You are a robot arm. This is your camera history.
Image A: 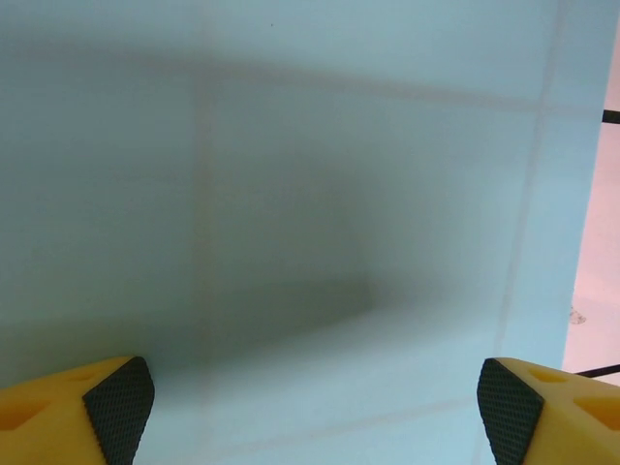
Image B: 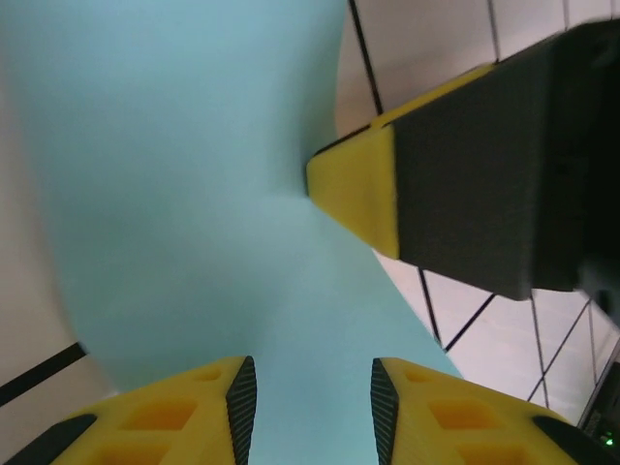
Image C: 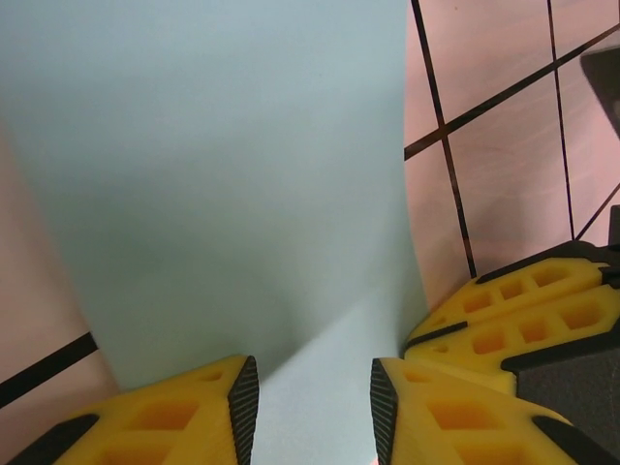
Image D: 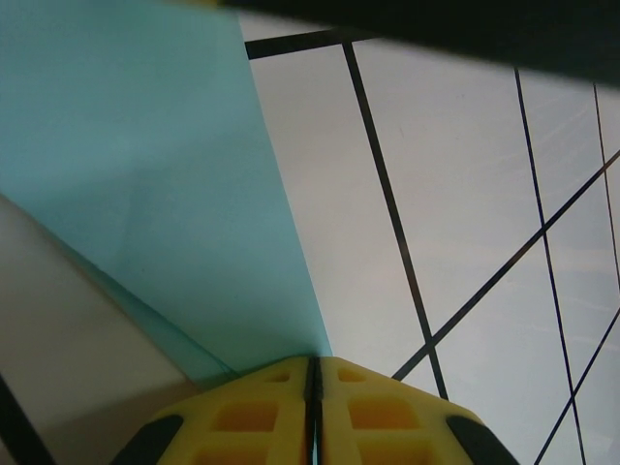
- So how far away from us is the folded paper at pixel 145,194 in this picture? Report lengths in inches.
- Estimated at 2.8in.
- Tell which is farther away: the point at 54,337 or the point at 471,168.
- The point at 471,168.
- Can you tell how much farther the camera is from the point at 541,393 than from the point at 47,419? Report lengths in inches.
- About 4.7in further away.
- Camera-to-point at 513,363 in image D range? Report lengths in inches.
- It's about 6.6in away.
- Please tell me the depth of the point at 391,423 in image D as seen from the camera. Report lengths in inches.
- The depth is 2.8in.
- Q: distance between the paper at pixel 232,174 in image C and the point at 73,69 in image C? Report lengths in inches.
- They're about 1.4in apart.
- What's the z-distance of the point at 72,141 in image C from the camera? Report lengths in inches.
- I'd say 2.7in.
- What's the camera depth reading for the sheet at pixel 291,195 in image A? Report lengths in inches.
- The depth is 3.7in.
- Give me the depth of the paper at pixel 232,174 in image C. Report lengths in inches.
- The paper at pixel 232,174 in image C sits about 3.5in away.
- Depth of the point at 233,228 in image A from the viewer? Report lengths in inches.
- It's roughly 3.6in from the lens.
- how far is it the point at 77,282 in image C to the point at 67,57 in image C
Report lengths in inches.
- They're about 1.6in apart.
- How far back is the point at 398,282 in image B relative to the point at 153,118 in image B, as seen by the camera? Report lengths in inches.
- It's 2.6in deeper.
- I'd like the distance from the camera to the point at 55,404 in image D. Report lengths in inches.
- 2.6in from the camera.
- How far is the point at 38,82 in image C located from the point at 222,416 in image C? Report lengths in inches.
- 2.6in or so.
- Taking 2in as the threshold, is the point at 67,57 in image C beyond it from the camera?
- yes
